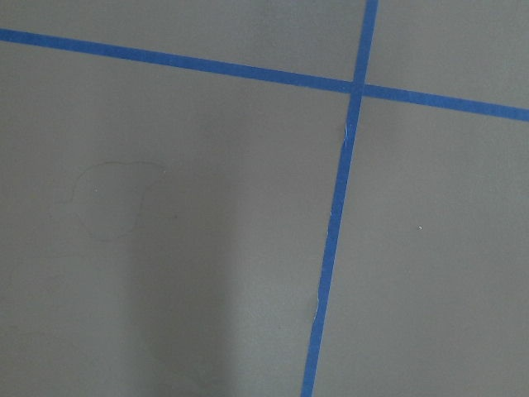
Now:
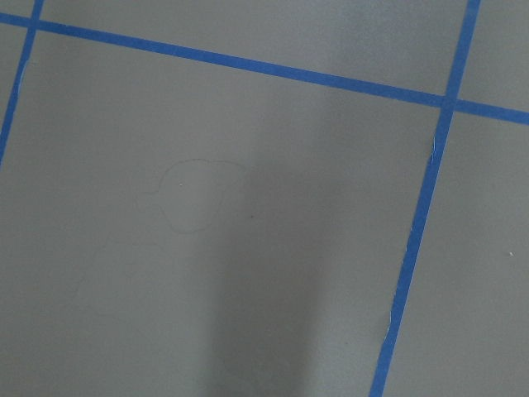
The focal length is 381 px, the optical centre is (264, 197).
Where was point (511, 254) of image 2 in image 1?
[420, 227]
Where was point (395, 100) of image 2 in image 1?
[306, 88]
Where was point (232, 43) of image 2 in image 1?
[134, 34]
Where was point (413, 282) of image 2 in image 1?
[336, 263]
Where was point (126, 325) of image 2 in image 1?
[55, 340]
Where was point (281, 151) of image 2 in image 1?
[198, 147]
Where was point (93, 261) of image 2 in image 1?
[10, 280]
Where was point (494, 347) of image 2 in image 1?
[411, 313]
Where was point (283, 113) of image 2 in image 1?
[196, 108]
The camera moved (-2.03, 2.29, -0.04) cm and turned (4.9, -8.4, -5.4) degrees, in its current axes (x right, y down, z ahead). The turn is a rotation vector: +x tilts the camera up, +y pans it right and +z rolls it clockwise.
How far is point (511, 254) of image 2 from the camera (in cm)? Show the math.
Same point in image 1: (420, 227)
Lens distortion: small
With the camera's turn undone = (420, 227) rotated by (-4.9, 8.4, 5.4) degrees = (487, 282)
Shift in y = 282 - 254 = 28 px
Pixels from centre = 282 - 197 = 85 px
Depth = (focal length * move down - pixels from centre * move ahead) / shift = (381 * 2.29 - 85 * (-0.04)) / 28 = (872.49 - (-3.4)) / 28 = 875.89 / 28 = 31.3 cm
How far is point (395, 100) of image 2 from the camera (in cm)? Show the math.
Same point in image 1: (306, 88)
Lens distortion: small
With the camera's turn undone = (306, 88) rotated by (-4.9, 8.4, 5.4) degrees = (371, 127)
Shift in y = 127 - 100 = 27 px
Pixels from centre = 127 - 197 = -70 px
Depth = (focal length * move down - pixels from centre * move ahead) / shift = (381 * 2.29 - (-70) * (-0.04)) / 27 = (872.49 - 2.8) / 27 = 869.69 / 27 = 32.2 cm
